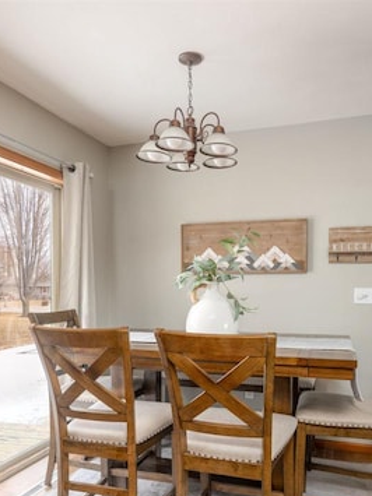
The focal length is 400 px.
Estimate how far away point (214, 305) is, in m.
2.150
